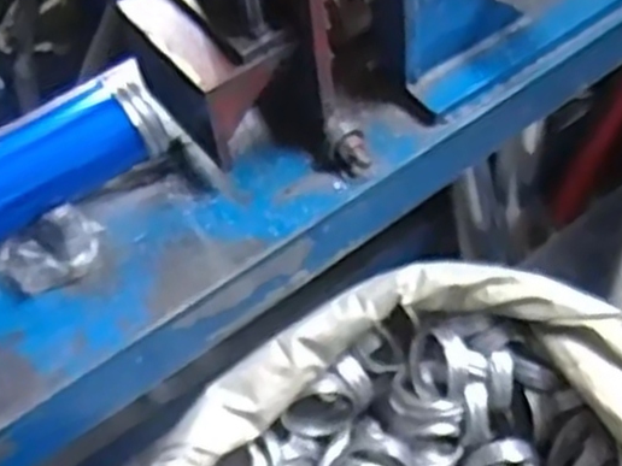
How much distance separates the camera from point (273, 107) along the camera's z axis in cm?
63.6

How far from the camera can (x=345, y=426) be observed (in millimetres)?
712

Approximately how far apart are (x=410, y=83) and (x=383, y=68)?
20 mm

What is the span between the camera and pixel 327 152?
608 millimetres

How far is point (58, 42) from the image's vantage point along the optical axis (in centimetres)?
108.9

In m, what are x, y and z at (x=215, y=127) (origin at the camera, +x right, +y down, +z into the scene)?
(-0.054, -0.062, 0.567)

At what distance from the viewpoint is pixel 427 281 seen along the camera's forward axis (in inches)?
25.77

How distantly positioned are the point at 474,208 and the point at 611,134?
0.621 feet

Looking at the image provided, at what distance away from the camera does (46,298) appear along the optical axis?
1.903 ft

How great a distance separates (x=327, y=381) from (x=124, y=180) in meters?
0.202

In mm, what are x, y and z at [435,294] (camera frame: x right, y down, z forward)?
(86, 42, 652)

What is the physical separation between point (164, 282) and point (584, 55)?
35.4cm

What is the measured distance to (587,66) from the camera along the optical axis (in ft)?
2.347

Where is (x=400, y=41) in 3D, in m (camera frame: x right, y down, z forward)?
(0.058, -0.122, 0.607)

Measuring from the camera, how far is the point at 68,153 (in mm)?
592

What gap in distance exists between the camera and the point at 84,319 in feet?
1.870

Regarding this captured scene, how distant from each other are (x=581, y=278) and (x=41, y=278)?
620mm

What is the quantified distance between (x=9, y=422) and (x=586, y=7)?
46.4cm
